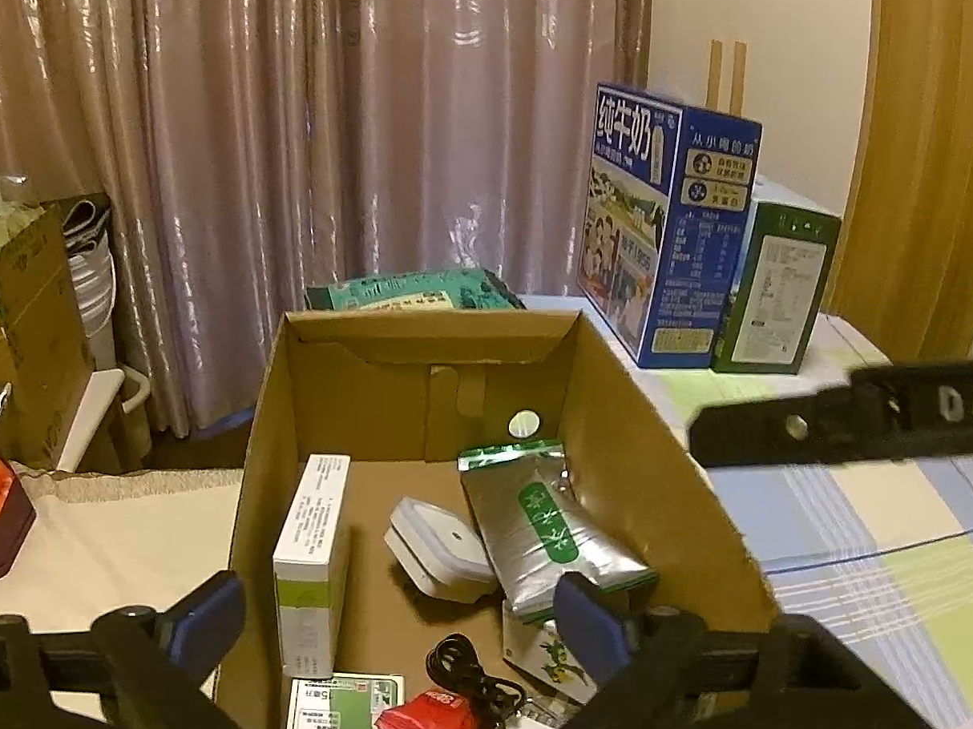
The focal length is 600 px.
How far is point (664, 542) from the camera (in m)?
0.29
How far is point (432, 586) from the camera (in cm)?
32.3
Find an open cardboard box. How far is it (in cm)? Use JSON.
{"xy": [656, 445], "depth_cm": 30.2}
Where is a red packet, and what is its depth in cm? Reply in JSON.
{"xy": [431, 722], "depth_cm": 25.3}
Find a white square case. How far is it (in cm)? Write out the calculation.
Position in the image: (439, 545)
Opposite edges: (401, 500), (475, 600)
Apparent span = sqrt((475 - 401)^2 + (600 - 500)^2) = 124 px
Actual span ≈ 7.4 cm
Distance = focal length * actual span / apparent span = 600 * 7.4 / 124 = 35.8 cm
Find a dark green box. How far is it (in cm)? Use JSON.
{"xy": [776, 293], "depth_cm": 53.0}
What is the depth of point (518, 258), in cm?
151.5
